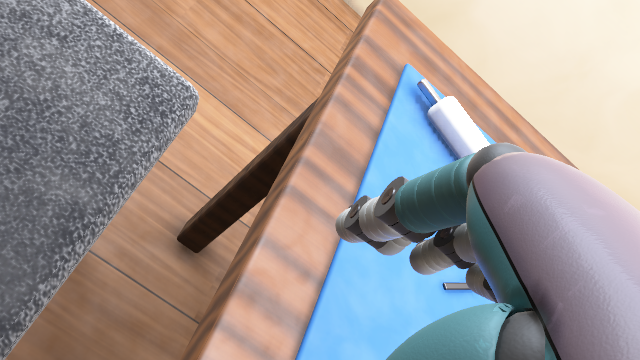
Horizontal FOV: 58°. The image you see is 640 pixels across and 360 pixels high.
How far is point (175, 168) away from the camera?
1.346 meters

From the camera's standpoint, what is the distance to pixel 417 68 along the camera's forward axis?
77.1cm

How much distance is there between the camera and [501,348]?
94mm

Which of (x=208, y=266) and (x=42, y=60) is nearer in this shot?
(x=42, y=60)

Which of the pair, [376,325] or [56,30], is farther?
[56,30]

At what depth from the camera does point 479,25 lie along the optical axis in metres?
2.035

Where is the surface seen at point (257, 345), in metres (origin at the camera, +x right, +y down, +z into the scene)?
(-0.048, 0.126, 0.437)

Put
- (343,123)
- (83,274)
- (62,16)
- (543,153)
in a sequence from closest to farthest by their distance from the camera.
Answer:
(343,123) → (62,16) → (543,153) → (83,274)

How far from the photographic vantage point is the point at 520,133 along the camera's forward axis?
0.864 m

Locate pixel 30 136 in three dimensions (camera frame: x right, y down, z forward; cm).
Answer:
(-31.8, -4.8, 62.9)

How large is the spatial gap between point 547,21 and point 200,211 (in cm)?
140.6

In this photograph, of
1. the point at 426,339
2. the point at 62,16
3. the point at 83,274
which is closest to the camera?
the point at 426,339

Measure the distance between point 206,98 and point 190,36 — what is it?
0.202m

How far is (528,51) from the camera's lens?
6.708ft

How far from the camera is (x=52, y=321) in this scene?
1.037 metres

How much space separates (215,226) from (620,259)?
3.674 feet

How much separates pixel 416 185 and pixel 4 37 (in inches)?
25.92

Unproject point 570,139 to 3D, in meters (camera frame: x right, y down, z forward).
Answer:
(0.978, -0.158, 2.234)

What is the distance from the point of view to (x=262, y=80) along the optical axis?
5.462 feet

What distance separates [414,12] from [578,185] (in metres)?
2.075

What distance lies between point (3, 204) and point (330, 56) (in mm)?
1453

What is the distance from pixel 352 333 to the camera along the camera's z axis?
19.16 inches

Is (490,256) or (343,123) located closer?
(490,256)
